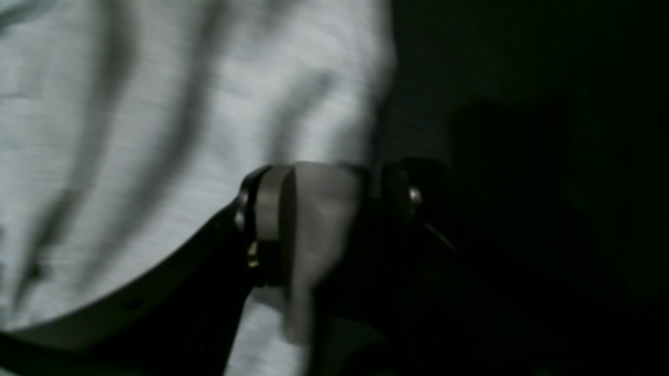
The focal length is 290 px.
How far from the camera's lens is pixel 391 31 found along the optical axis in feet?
0.448

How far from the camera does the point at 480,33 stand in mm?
126

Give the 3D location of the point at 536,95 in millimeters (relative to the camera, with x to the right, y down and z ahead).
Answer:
(84, -39, 119)

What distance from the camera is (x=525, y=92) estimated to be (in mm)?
120

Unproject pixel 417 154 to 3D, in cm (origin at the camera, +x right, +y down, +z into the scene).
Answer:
(3.8, -1.5, 13.0)

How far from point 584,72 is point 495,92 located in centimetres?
3.3

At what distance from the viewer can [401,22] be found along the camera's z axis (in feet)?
0.444

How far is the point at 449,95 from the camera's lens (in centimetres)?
12.8

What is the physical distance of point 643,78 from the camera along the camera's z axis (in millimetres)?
109

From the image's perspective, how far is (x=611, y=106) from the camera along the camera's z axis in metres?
0.111

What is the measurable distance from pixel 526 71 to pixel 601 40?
29 millimetres

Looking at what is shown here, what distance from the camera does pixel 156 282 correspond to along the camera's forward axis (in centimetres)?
5.9

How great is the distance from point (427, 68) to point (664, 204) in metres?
0.105

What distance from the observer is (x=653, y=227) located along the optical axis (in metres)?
0.105

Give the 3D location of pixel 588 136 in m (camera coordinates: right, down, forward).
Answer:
(0.101, -0.021, 0.113)

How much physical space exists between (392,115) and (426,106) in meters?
0.015

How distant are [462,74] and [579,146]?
0.055 metres

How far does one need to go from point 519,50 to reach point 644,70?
0.045m
